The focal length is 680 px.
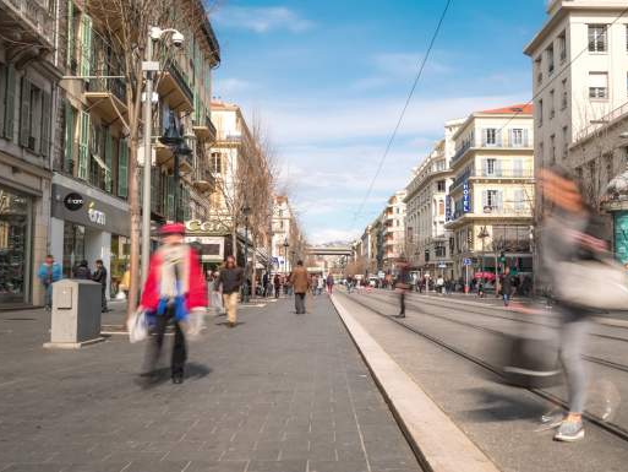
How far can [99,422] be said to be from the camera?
208 inches

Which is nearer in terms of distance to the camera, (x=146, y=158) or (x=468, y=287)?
(x=146, y=158)

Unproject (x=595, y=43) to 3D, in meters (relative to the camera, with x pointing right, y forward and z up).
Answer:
(19.62, 46.97, 13.39)

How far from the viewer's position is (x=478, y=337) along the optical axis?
12.5 meters

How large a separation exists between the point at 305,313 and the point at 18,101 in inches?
427

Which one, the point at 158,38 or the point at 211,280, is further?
the point at 211,280

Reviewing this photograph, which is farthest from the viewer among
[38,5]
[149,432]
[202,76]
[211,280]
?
[202,76]

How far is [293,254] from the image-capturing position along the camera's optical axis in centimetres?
7792

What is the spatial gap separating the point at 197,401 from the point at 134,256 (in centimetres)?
789

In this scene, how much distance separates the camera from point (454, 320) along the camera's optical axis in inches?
700

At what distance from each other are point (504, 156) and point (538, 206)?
3891 centimetres

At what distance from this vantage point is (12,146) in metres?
20.0

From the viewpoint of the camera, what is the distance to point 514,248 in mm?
67930

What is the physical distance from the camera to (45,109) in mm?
22172

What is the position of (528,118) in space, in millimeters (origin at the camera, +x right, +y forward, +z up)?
(23522, 74208, 12899)

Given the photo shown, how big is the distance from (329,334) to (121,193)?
1898 cm

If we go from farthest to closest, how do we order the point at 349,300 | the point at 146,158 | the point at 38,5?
the point at 349,300 → the point at 38,5 → the point at 146,158

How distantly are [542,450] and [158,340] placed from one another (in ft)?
13.7

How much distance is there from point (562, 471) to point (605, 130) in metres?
34.0

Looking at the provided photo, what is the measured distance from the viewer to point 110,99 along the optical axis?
82.4 feet

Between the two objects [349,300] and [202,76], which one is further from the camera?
[202,76]

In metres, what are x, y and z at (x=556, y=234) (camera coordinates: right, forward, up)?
(1.66, 4.62, 0.01)

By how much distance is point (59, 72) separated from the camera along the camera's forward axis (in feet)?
74.2
